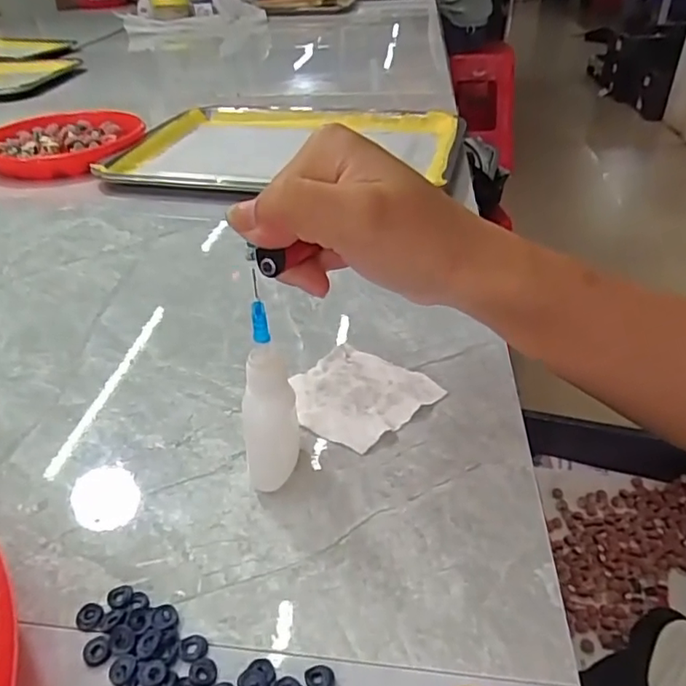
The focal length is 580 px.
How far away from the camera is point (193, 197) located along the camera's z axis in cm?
53.2

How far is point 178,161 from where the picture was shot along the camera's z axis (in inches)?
23.33

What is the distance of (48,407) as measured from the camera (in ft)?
0.988

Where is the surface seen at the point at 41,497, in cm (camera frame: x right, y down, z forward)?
(-13.3, 6.8, 25.2)

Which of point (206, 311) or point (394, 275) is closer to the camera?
point (394, 275)

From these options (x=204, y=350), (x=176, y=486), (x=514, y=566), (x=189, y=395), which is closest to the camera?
(x=514, y=566)

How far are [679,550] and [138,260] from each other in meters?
1.141

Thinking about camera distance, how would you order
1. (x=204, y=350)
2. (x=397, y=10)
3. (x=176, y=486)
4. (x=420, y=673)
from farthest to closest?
1. (x=397, y=10)
2. (x=204, y=350)
3. (x=176, y=486)
4. (x=420, y=673)

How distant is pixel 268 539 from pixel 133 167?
0.481 metres

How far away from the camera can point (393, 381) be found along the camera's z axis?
1.002ft

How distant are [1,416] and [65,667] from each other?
0.497ft

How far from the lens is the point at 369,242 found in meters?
0.207

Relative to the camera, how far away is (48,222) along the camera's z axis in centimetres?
49.1

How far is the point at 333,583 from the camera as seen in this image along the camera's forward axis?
0.219 meters

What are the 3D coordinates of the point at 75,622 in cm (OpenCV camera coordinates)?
(-9.6, 10.0, 20.7)

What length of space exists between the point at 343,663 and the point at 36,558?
0.420 ft

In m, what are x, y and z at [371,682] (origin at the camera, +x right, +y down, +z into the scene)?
(0.009, 0.110, 0.192)

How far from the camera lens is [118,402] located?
0.302 meters

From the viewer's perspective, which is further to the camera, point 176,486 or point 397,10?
point 397,10

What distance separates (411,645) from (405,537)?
0.042 m

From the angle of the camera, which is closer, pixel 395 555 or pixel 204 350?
pixel 395 555

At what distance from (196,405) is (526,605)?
178 millimetres

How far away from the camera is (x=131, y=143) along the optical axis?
61.8cm
